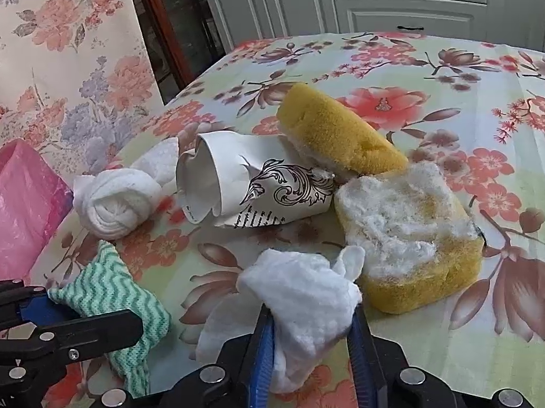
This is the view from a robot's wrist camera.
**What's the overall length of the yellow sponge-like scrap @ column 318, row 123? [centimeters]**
6.2

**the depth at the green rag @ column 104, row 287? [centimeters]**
13.8

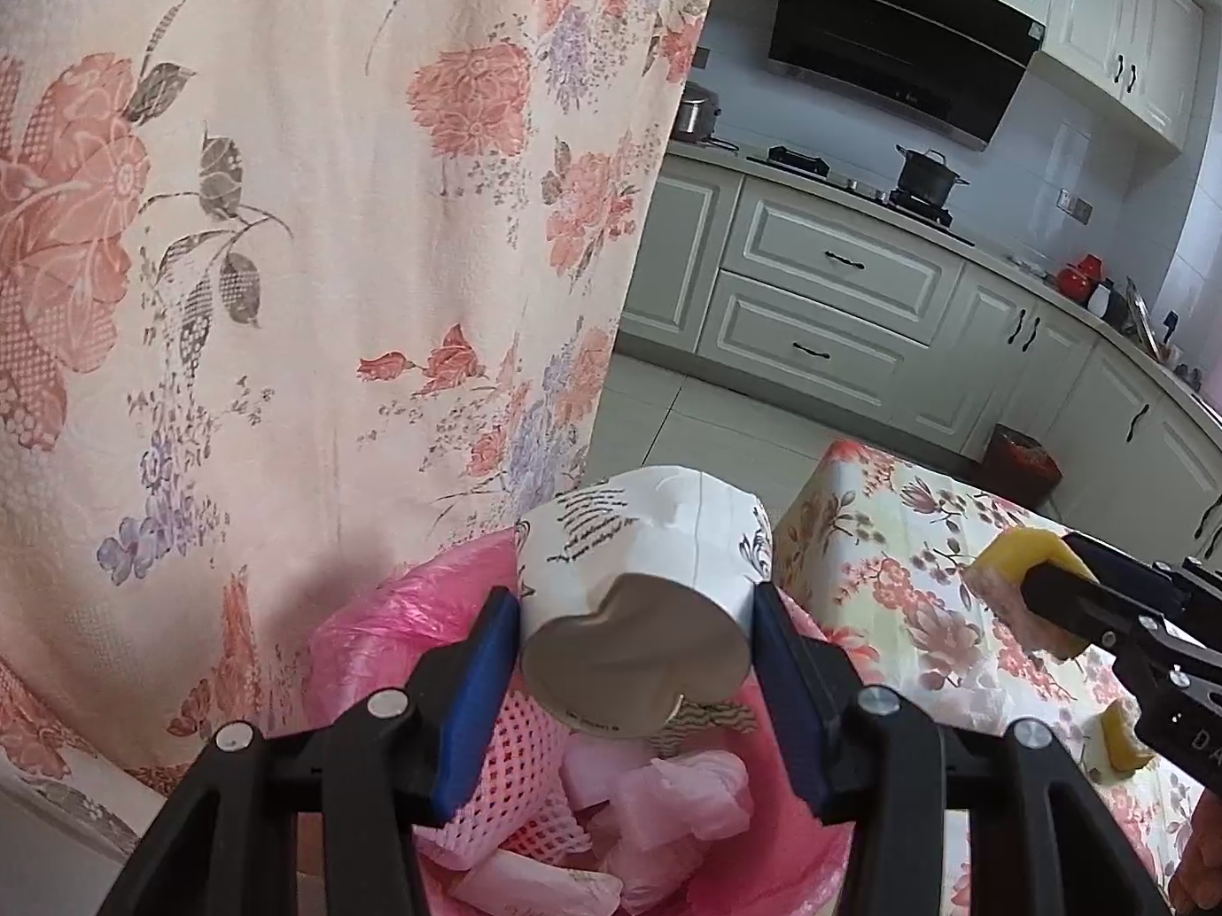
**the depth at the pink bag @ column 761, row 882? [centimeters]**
20.9

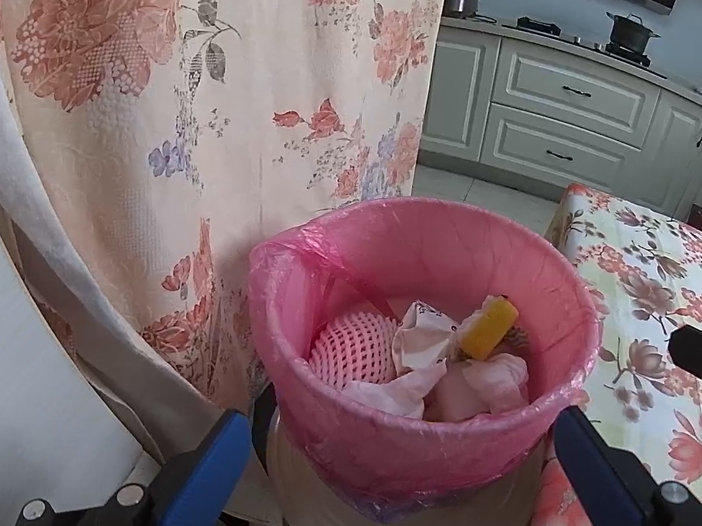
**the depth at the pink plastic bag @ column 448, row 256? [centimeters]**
38.7

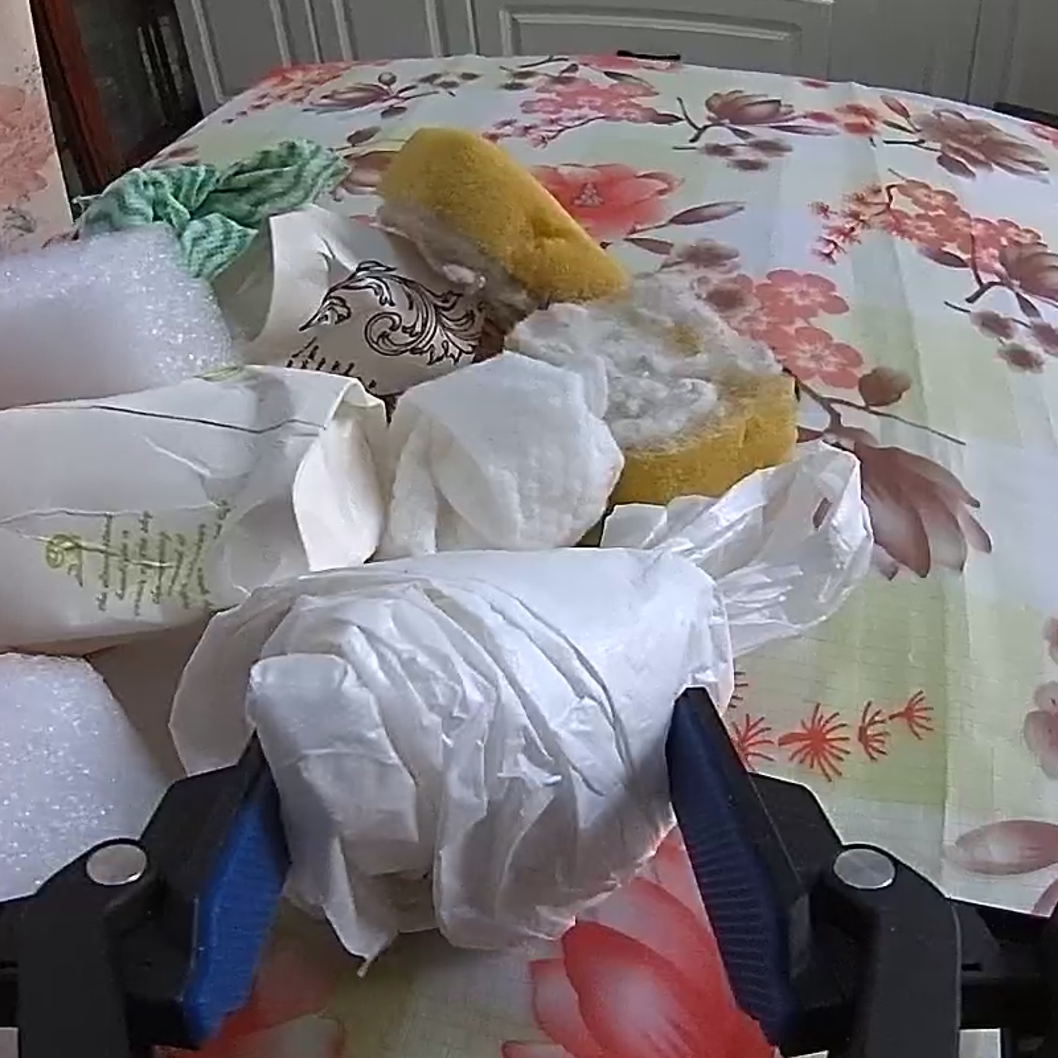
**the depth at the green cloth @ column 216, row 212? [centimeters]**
18.4

